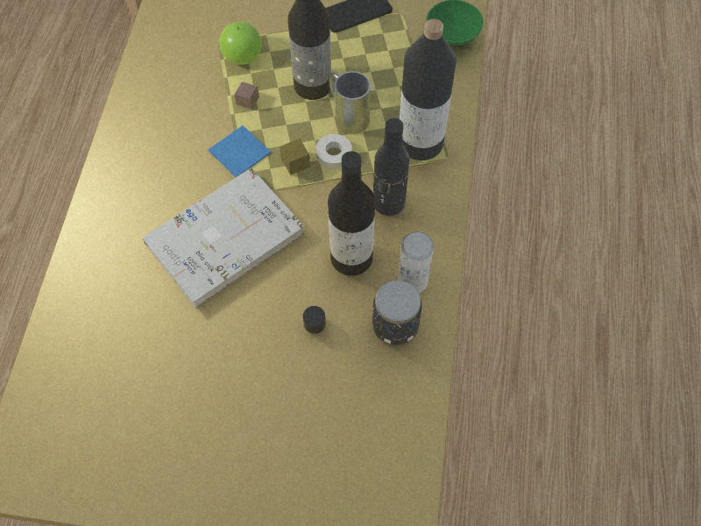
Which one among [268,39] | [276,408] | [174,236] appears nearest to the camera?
[276,408]

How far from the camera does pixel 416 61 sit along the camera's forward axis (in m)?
1.425

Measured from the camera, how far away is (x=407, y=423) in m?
1.396

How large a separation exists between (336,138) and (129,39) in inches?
20.00

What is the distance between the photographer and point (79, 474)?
1.358m

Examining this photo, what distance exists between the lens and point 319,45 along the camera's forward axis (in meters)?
1.576

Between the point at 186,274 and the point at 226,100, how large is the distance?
1.327 feet

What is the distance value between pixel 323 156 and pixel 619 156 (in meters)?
1.231

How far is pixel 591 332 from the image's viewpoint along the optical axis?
2253 mm

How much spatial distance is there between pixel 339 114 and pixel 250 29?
10.26 inches

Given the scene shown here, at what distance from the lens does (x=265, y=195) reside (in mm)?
1575

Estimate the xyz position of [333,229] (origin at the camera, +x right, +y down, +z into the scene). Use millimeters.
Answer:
(-28, -55, 1409)

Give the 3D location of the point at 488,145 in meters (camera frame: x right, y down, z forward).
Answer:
(0.406, -0.347, 2.538)

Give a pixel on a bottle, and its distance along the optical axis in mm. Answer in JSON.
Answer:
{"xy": [427, 92], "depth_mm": 1461}

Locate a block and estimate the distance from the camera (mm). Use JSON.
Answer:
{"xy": [294, 156], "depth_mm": 1592}

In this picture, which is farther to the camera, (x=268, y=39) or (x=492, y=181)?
(x=492, y=181)

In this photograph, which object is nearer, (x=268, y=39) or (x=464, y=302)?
(x=268, y=39)

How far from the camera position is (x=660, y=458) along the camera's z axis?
2.096 meters

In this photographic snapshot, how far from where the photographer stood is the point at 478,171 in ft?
8.182
